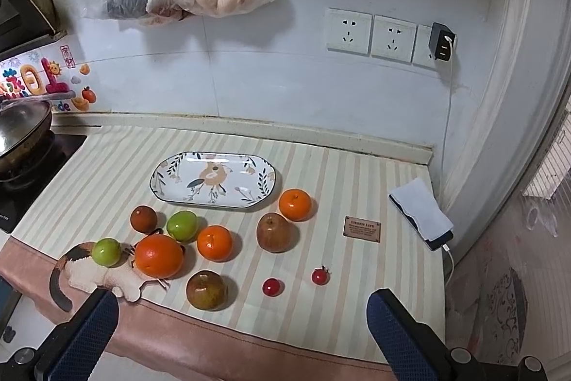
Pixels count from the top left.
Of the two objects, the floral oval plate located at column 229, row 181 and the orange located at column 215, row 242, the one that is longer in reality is the floral oval plate.
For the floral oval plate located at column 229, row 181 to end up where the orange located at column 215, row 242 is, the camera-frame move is 1in to the left, 5in down and 6in back.
